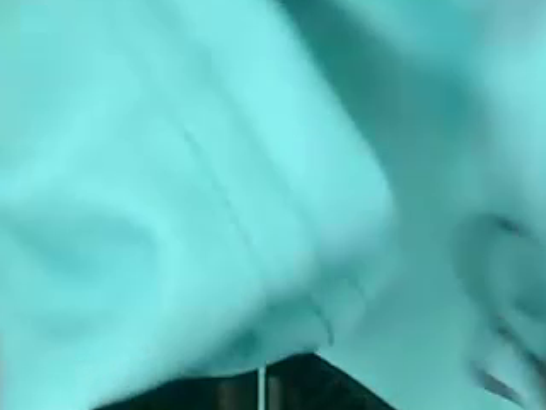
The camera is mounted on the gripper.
range to point [296, 381]:
4.7 in.
point [365, 357] depth:
6.1 in.
point [374, 342] z distance from camera:
6.0 in.
lens-to-point [372, 368] distance:
6.1 in.
